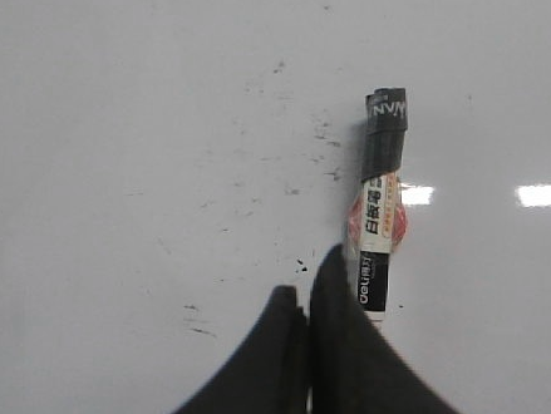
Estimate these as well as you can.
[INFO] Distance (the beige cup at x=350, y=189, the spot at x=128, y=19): no beige cup visible
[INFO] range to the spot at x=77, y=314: 13.4 in
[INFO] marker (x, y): x=379, y=205
